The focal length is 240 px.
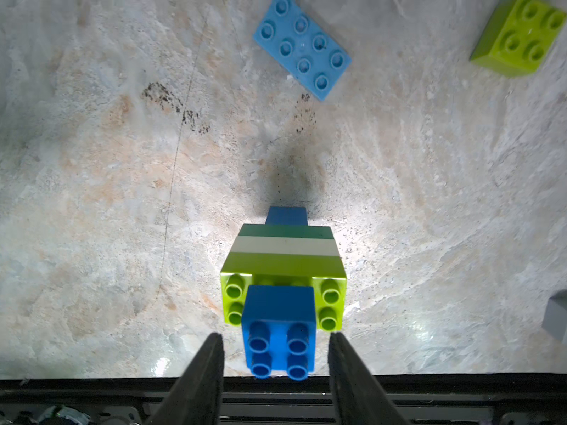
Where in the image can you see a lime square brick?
[519, 39]

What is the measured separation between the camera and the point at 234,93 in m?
0.182

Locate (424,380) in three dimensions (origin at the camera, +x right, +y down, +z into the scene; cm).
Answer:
(15.4, 17.2, 27.3)

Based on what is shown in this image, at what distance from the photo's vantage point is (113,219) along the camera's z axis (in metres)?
0.218

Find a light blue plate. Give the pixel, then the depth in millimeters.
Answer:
(302, 47), 163 millimeters

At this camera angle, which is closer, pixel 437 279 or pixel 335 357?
pixel 335 357

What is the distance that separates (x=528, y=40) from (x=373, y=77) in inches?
3.51

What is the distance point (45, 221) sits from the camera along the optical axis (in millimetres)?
221

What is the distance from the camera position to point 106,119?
0.622ft

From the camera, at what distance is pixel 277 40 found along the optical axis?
0.534ft

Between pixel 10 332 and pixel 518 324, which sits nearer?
pixel 518 324

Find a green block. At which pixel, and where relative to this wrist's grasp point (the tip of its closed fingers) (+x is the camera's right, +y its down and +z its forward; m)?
(281, 258), offset (0.003, -0.026, 0.037)

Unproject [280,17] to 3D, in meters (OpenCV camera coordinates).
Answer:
(-0.003, -0.122, 0.158)

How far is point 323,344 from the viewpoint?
25.7 cm

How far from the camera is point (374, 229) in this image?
8.42 inches

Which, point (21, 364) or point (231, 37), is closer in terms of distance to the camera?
point (231, 37)

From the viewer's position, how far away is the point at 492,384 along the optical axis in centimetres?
26.7

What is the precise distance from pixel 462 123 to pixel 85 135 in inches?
11.89

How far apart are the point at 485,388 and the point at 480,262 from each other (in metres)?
0.146

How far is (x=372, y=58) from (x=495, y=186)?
138 millimetres
